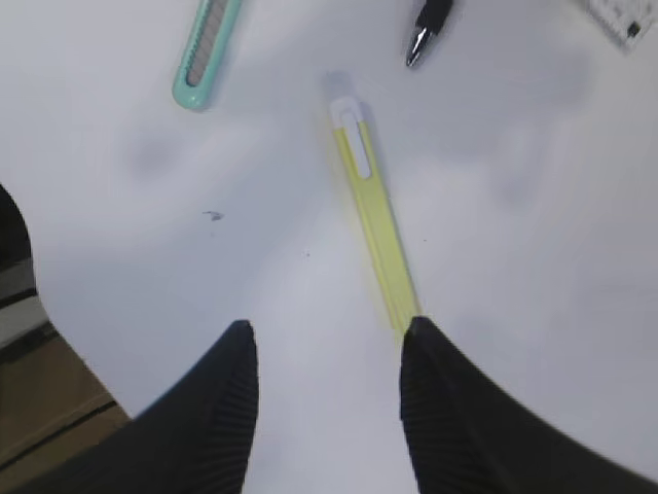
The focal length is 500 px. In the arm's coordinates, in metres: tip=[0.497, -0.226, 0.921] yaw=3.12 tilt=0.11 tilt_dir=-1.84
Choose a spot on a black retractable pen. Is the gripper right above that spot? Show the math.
Black retractable pen: at (424, 23)
Going straight down, the gripper lands at: (313, 196)
Offset right in the picture: about 0.047 m
Offset up in the picture: about 0.077 m
Picture right, in the arm's axes = (cos(yaw), sin(yaw)) = (cos(3.12), sin(3.12)) = (-1.000, 0.022)
Picture up, in the arm's axes = (-sin(yaw), cos(yaw)) = (-0.022, -1.000)
Move = offset right * picture right + offset up * picture up = 0.047 * (-1.000, 0.022) + 0.077 * (-0.022, -1.000) = (-0.049, -0.076) m
Goal = tip + move = (0.497, -0.226) + (-0.049, -0.076) = (0.448, -0.302) m
Distance to move = sqrt((-0.049)^2 + (-0.076)^2) = 0.090 m
Lined up (within 0.02 m)? 0.090 >= 0.02, so no
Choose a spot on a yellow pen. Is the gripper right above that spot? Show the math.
Yellow pen: at (351, 133)
Going straight down, the gripper lands at: (313, 196)
Offset right in the picture: about 0.016 m
Offset up in the picture: about 0.031 m
Picture right, in the arm's axes = (cos(yaw), sin(yaw)) = (cos(3.12), sin(3.12)) = (-1.000, 0.022)
Picture up, in the arm's axes = (-sin(yaw), cos(yaw)) = (-0.022, -1.000)
Move = offset right * picture right + offset up * picture up = 0.016 * (-1.000, 0.022) + 0.031 * (-0.022, -1.000) = (-0.017, -0.031) m
Goal = tip + move = (0.497, -0.226) + (-0.017, -0.031) = (0.480, -0.257) m
Distance to move = sqrt((-0.017)^2 + (-0.031)^2) = 0.035 m
Lined up (within 0.02 m)? 0.035 >= 0.02, so no
